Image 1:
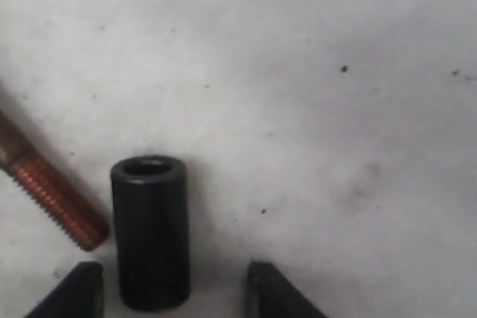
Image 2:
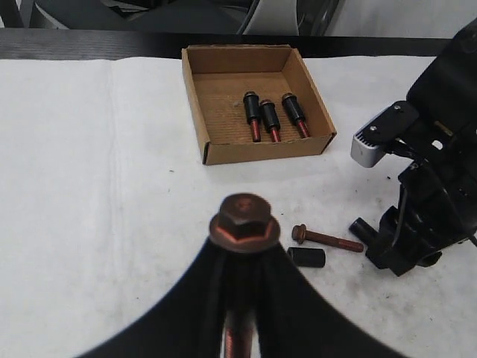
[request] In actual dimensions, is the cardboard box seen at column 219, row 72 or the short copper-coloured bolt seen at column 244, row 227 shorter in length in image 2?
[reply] the short copper-coloured bolt
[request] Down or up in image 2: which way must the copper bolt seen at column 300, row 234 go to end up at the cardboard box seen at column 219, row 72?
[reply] up
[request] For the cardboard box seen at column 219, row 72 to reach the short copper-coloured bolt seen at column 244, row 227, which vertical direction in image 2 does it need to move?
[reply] down
